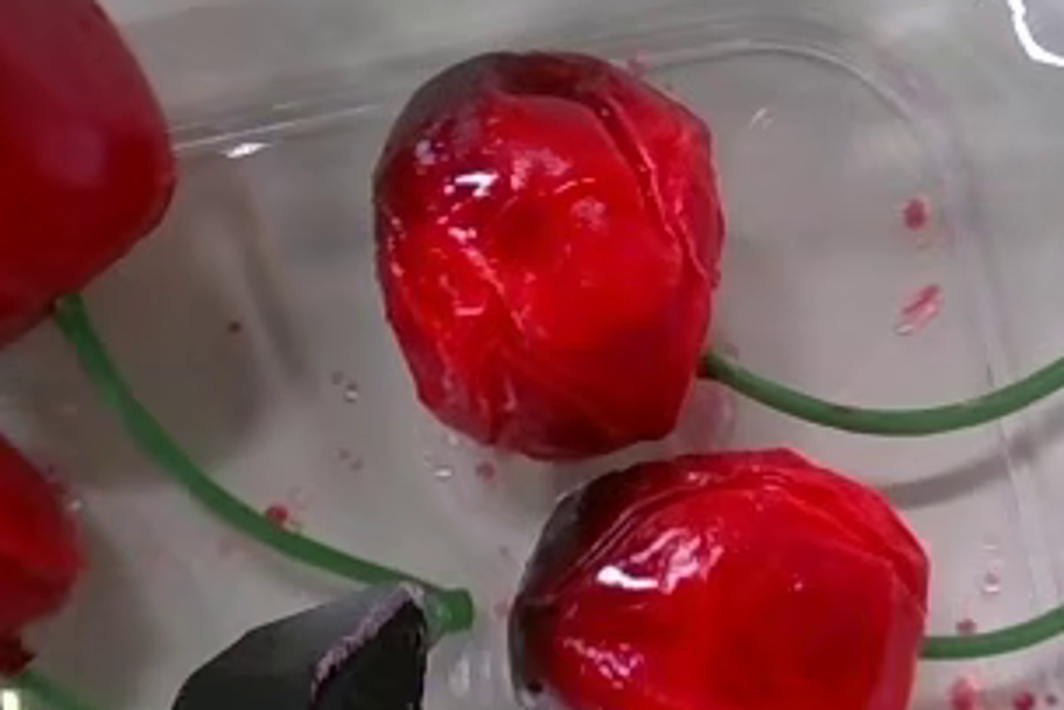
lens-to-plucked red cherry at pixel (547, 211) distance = 0.103 metres
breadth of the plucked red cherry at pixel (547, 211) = 0.027 metres
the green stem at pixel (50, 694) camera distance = 0.119 metres
